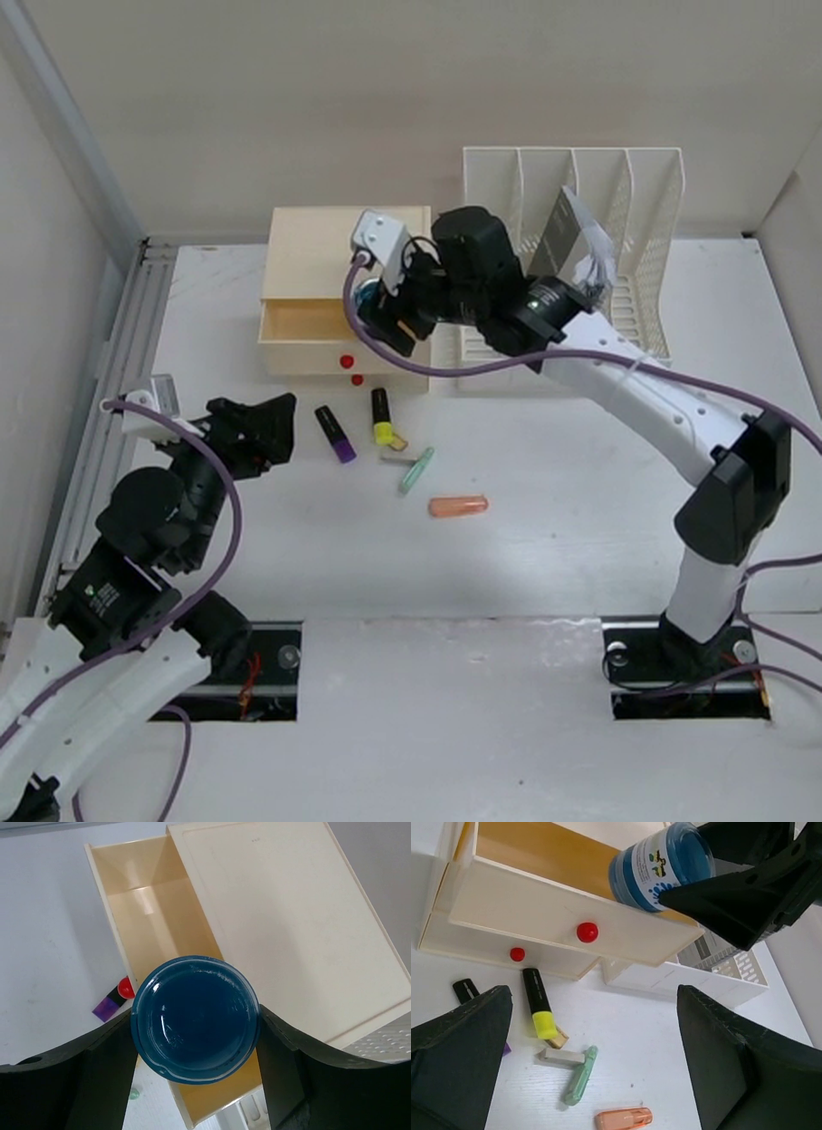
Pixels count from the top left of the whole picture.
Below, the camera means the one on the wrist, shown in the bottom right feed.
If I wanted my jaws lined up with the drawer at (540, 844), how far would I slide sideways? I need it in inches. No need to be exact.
2 inches left
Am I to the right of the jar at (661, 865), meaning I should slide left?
No
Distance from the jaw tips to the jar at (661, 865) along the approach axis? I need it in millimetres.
140 millimetres
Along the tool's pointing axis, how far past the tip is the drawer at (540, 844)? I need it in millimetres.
194 millimetres
